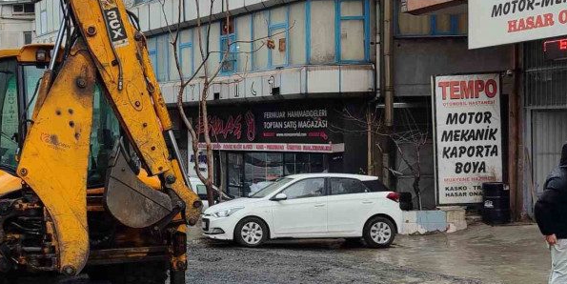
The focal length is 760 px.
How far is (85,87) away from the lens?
289 inches

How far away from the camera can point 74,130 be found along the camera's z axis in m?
7.25

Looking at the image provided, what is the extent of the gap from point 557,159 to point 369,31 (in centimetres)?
668

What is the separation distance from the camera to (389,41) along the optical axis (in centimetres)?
2127

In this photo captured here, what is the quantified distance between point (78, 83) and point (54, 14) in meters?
32.9

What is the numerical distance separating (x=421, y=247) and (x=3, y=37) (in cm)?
3842

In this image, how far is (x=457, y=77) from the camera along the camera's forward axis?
18.7 meters

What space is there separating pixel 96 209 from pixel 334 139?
15.3 meters

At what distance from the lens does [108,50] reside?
743cm

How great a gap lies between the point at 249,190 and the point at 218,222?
460 inches

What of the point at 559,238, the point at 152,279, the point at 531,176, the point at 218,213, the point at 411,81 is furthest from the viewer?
the point at 411,81

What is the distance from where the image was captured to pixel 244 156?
26.8 m

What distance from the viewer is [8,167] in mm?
8389

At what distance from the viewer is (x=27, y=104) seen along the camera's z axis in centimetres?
846

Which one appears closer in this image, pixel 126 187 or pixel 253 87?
pixel 126 187

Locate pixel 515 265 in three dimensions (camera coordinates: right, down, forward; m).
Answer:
(3.89, 2.07, 12.55)

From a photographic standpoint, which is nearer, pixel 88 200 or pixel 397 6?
pixel 88 200

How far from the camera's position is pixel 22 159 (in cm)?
703

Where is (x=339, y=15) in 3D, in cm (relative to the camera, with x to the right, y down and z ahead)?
(164, -367, 2214)

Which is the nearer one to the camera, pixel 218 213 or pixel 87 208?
pixel 87 208

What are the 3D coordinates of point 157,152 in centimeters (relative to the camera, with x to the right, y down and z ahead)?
(-121, 11, 739)

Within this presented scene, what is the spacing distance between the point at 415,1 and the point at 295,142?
22.5ft

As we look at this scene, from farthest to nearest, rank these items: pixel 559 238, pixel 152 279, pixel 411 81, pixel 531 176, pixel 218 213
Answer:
pixel 411 81 → pixel 531 176 → pixel 218 213 → pixel 152 279 → pixel 559 238
